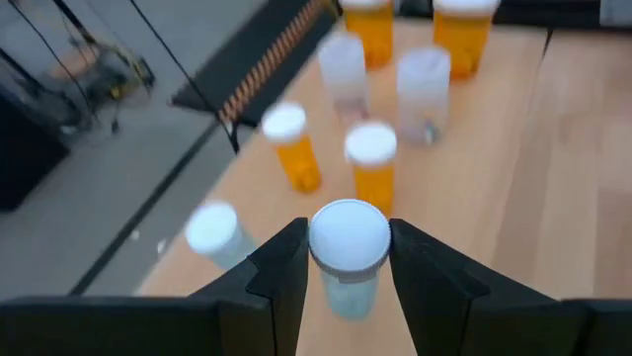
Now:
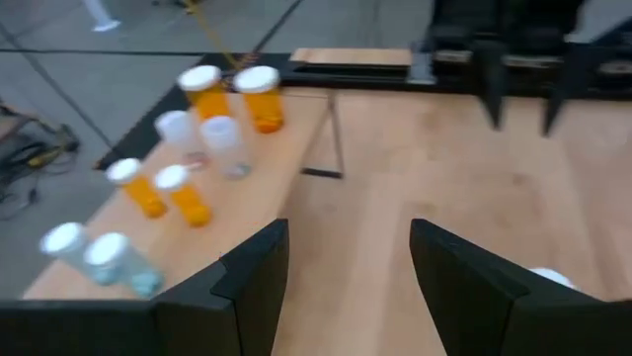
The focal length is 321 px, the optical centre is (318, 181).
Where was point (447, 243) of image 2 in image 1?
on the gripper
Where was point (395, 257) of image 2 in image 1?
[599, 274]
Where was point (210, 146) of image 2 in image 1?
[405, 94]
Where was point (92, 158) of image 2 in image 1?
[166, 93]
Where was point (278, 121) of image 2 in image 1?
[473, 65]
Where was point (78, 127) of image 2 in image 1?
[155, 61]
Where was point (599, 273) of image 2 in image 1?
out of view
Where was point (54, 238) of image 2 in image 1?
[200, 225]
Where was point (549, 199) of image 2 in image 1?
out of view
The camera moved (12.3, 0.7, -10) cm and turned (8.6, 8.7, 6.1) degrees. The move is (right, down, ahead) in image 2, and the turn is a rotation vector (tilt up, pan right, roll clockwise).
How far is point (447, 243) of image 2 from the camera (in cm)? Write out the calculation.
In image 1: it moves with the camera, so can't triangulate
Estimated depth ≈ 8.3 cm
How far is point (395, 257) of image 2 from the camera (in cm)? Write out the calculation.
In image 1: (599, 274)
Lens distortion: small
Without the rotation = (599, 274) rotated by (-8.6, -8.7, -6.1) degrees = (542, 288)
Shift in x = 542 - 395 = 147 px
Pixels from centre = 542 - 318 = 224 px
Depth = (focal length · move right - pixels from centre · move ahead) / shift = (321 · 12.3 - 224 · (-10)) / 147 = (3948.3 - (-2240)) / 147 = 6188.3 / 147 = 42.1 cm
